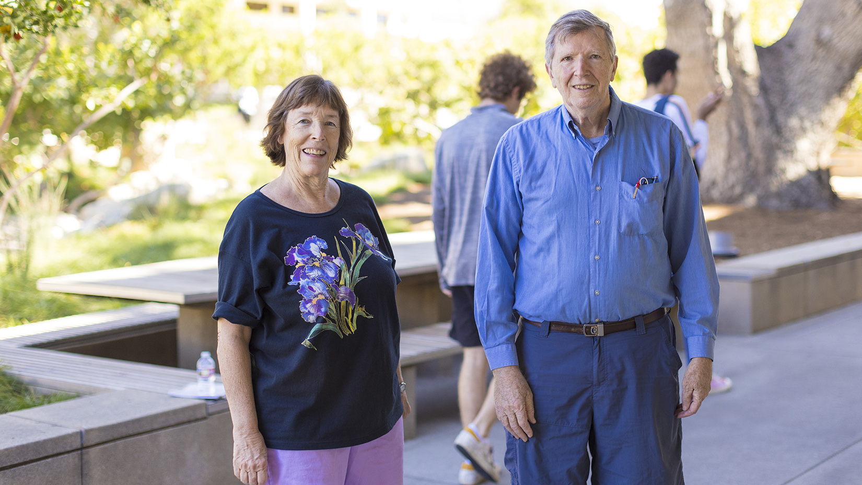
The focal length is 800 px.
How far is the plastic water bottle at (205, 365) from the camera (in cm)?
378.9
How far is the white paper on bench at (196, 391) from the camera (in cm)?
375.8
